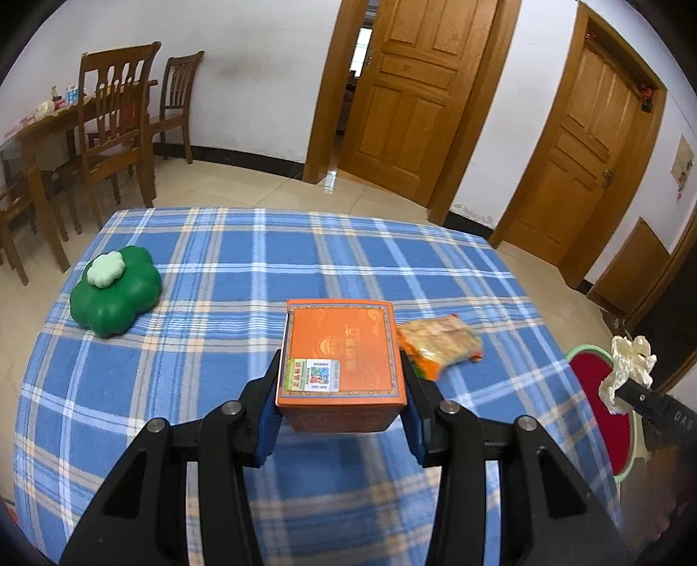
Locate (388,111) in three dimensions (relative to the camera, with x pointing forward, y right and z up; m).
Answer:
(1.570, 0.304, 1.239)

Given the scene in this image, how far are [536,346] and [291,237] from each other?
30.3 cm

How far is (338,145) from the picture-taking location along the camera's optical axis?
202.7 centimetres

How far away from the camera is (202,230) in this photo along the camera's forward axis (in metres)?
0.266

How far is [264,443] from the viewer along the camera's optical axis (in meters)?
0.068

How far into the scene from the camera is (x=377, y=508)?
119mm

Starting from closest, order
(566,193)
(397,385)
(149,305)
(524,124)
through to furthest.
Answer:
(397,385) < (149,305) < (524,124) < (566,193)

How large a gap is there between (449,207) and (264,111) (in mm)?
1387

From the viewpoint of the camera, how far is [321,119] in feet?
4.650

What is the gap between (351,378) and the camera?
0.086 m

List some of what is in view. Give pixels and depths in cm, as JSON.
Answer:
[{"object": "blue plaid tabletop", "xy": [227, 270], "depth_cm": 23.1}, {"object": "orange box", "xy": [342, 355], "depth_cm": 9.1}, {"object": "green clover-shaped container", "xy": [116, 296], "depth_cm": 15.0}]

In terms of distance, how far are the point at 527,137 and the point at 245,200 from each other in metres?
1.733

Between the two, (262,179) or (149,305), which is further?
(262,179)

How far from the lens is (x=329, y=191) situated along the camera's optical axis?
1681mm

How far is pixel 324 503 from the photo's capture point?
0.117 metres

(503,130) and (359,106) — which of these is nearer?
(503,130)

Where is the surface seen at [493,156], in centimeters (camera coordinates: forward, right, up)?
(128.8, 88.5, 78.7)

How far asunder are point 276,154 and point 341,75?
703mm
